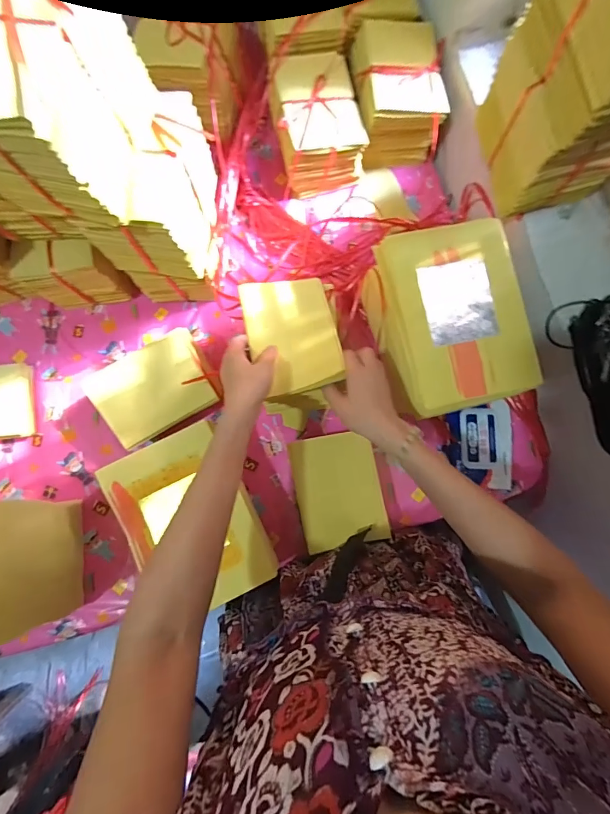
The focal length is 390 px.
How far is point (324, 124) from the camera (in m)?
0.62
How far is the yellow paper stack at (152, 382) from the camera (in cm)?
58.8
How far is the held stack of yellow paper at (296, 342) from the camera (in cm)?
53.0
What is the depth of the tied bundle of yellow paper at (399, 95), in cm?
68.7
